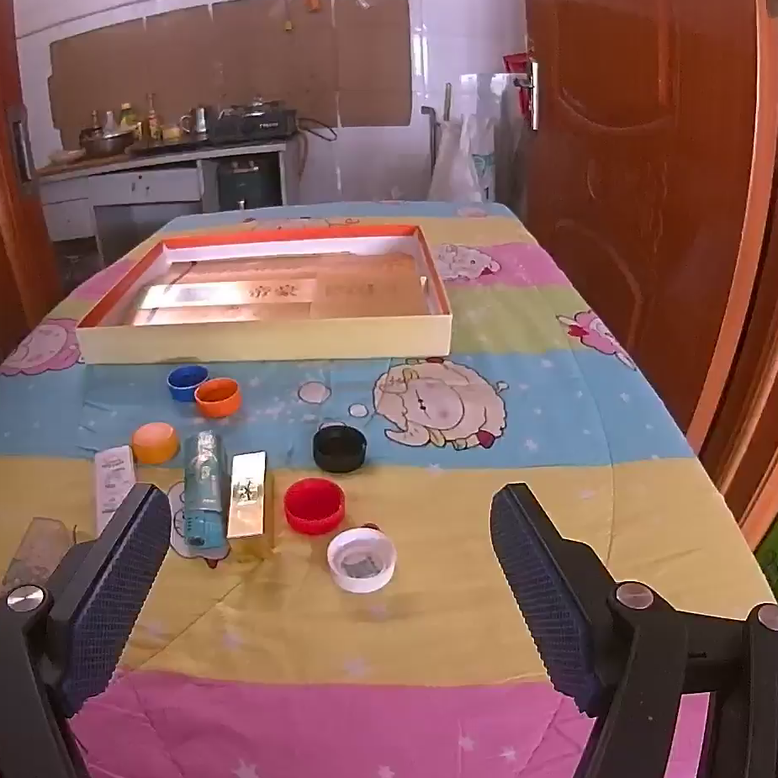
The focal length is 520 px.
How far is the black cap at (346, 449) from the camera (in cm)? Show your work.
Actual size ≈ 2.9 cm
Endpoints: (313, 449), (366, 449)
Apparent size = 366 − 313 = 53 px
Distance from the camera = focal length × actual size / apparent size = 520 × 2.9 / 53 = 28.5 cm
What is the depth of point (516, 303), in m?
0.449
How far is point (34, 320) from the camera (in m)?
0.479
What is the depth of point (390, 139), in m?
2.190
